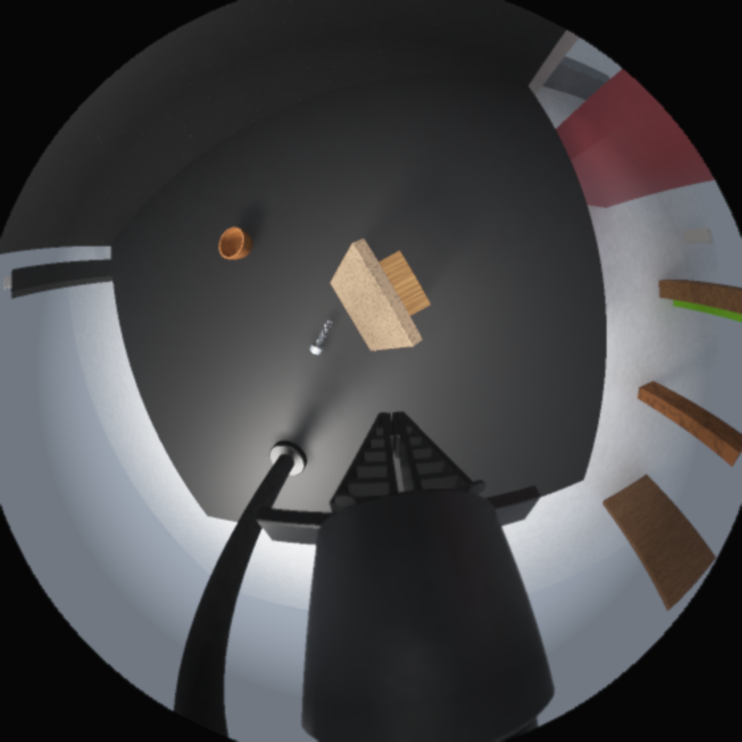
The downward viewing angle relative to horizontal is 72°.
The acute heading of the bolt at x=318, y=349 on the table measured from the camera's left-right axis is 61°.
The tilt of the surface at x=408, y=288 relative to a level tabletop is 0°.
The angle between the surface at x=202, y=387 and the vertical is 90°.
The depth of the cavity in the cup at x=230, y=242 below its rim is 4.1 centimeters.
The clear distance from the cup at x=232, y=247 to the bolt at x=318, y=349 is 21.1 centimeters.
